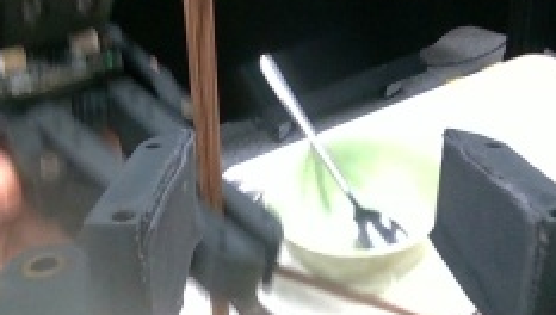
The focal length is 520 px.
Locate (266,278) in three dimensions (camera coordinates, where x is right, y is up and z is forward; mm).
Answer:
(-3, -33, 143)

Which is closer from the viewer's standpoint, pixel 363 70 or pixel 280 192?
pixel 280 192

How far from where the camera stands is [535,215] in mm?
71

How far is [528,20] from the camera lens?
4.897ft

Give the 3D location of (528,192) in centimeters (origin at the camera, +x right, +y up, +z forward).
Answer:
(3.6, -0.5, 7.6)

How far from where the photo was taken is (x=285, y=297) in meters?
0.345

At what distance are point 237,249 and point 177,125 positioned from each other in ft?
0.218

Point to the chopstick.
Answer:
[196, 29]

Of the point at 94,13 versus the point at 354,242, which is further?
the point at 354,242

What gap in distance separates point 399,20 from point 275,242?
1.559m

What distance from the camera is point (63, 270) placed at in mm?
65

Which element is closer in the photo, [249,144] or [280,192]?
[280,192]

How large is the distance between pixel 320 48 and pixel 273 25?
188 millimetres

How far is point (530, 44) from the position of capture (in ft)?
5.052

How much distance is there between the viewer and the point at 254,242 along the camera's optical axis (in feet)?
0.462

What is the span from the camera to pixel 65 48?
0.611ft

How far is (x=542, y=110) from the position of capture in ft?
1.605

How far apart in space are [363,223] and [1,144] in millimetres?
254

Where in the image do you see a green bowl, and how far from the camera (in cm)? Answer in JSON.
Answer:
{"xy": [354, 177], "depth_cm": 39.1}
